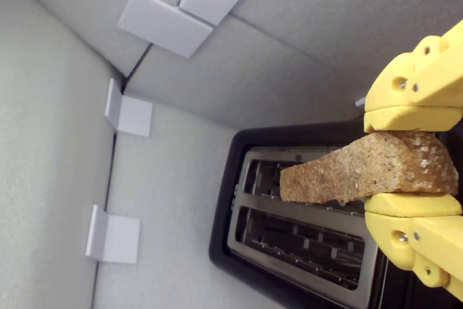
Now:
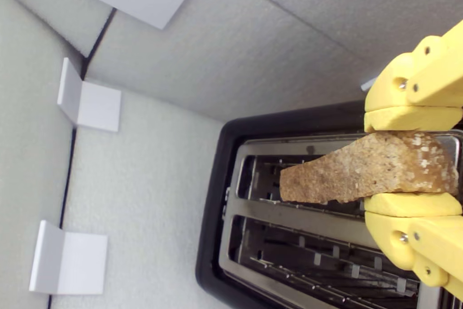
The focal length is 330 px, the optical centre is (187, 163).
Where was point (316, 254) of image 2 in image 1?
[306, 240]
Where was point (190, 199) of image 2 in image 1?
[206, 193]
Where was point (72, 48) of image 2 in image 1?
[116, 70]
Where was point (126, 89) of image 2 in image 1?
[156, 101]
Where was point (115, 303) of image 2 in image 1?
[146, 271]
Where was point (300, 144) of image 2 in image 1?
[292, 153]
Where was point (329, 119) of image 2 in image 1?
[313, 136]
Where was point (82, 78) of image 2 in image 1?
[122, 93]
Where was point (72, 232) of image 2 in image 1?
[114, 215]
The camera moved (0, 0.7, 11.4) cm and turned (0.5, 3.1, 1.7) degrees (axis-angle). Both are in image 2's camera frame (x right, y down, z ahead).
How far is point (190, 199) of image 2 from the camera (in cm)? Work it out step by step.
Match in image 1: (206, 193)
Lens distortion: small
Corrected for the turn = (206, 193) rotated by (-0.5, -3.1, -1.7) degrees = (189, 196)
Shift in y = 196 - 199 = -3 px, too small to triangulate
Depth ≈ 55.0 cm
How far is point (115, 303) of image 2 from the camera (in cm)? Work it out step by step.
Match in image 1: (146, 271)
Lens distortion: small
Corrected for the turn = (146, 271) rotated by (-0.5, -3.1, -1.7) degrees = (131, 277)
Shift in y = 277 - 303 = -26 px
Pixels from centre = 277 - 163 = 114 px
Depth = (focal length · move down - pixels from centre · move ahead) / shift = (330 · 0.7 - 114 · 11.4) / (-26) = (231 - 1299.6) / (-26) = -1068.6 / (-26) = 41.1 cm
